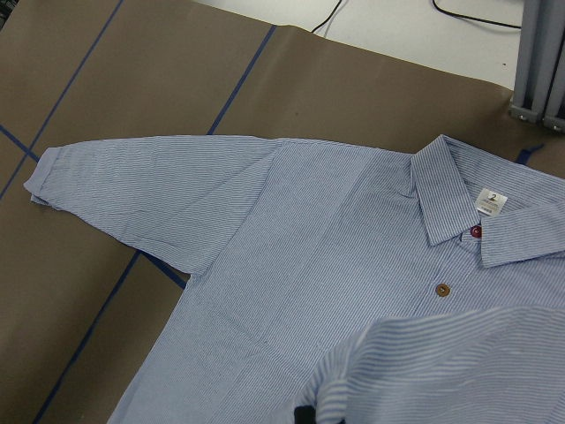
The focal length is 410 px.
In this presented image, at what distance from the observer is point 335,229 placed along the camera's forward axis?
0.490 metres

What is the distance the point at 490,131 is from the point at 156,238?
0.465 meters

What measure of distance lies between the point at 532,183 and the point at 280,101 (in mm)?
334

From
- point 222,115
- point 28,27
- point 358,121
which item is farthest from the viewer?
point 28,27

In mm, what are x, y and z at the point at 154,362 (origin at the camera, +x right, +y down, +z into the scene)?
(-173, 204, 549)

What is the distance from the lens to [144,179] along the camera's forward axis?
2.153 ft

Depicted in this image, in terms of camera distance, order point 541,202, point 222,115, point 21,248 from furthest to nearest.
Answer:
point 21,248 → point 222,115 → point 541,202

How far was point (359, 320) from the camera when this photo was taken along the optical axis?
17.65 inches

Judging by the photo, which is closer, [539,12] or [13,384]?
[539,12]

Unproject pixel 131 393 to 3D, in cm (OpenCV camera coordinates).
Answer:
(-20.5, 24.7, 55.2)

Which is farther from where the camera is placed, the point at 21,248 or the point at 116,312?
the point at 21,248

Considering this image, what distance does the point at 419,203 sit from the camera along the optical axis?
0.454 m

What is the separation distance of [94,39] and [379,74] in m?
0.620

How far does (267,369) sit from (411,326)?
29.3 centimetres

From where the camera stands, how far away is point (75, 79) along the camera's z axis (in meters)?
0.823

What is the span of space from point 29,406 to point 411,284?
60.7cm

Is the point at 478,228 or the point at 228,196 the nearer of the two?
the point at 478,228

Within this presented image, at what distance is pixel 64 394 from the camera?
23.81 inches

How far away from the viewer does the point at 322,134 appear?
0.537 m

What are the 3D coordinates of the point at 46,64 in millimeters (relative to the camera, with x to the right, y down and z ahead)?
(-518, -320, 889)

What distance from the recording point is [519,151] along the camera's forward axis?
0.428m

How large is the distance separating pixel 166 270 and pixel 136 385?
15.8 cm

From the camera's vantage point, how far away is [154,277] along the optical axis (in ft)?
1.944
